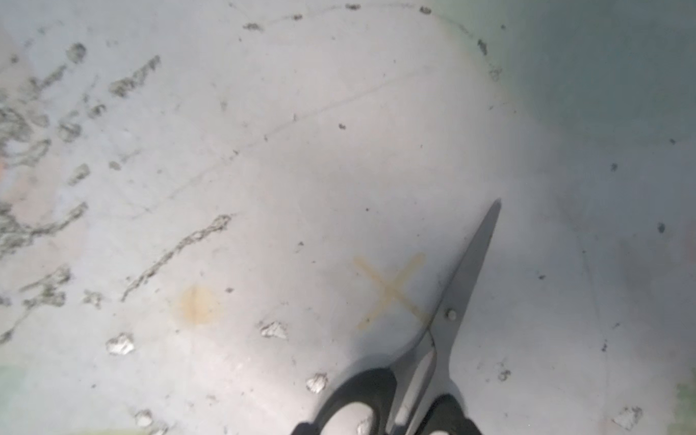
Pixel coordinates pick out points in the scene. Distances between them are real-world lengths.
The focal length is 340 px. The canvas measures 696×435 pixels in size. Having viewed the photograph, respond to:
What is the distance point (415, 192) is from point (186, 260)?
7.7 centimetres

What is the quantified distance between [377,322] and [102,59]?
0.112m

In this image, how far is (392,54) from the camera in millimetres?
111

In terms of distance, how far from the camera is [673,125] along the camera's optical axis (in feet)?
0.388

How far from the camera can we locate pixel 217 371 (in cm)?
11.7

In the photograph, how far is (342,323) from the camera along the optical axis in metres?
0.118

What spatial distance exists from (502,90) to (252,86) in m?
0.081

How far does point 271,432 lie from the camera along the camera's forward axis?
12.1cm

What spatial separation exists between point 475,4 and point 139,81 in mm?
105

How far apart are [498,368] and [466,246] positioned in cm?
4.7

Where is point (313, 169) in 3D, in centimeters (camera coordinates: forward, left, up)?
(11.3, 1.0, 1.4)

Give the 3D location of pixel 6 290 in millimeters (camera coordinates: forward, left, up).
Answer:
(111, 102, -21)

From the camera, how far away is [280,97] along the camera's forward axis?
11.0 centimetres

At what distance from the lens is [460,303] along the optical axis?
12.0cm

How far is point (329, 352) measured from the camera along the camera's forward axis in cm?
11.9

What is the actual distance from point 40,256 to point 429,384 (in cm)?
13.1

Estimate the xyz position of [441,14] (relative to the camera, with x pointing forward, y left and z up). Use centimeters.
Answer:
(11.0, -3.0, 6.0)

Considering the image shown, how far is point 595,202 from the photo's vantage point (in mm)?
119
